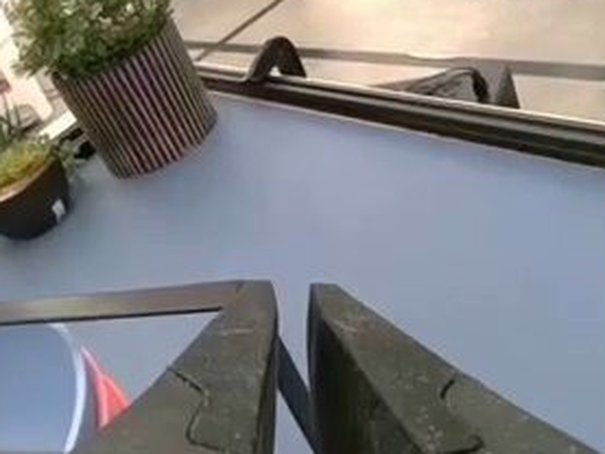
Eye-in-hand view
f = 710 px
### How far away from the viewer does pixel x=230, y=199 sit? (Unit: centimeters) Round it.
60 centimeters

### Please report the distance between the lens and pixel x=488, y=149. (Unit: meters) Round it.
0.51 meters

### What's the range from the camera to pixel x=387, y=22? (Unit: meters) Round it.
2.99 meters

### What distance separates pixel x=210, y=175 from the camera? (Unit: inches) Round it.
25 inches

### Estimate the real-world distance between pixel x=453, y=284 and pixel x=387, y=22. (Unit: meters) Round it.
2.73 meters

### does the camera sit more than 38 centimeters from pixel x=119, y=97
yes

